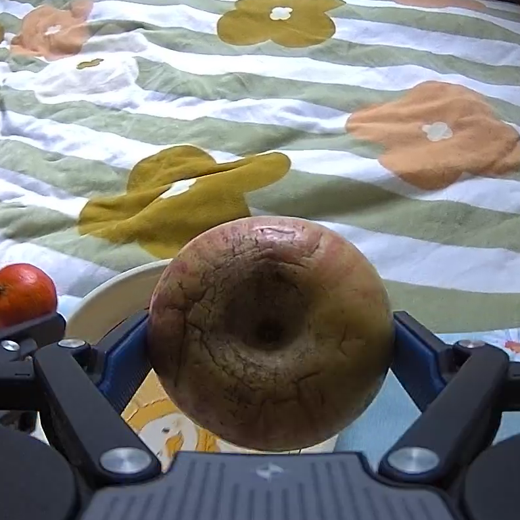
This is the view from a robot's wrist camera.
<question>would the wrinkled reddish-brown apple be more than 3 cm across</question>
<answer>Yep</answer>
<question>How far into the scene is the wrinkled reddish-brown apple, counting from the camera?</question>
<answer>11.3 cm</answer>
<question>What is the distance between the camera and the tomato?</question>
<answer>20.2 cm</answer>
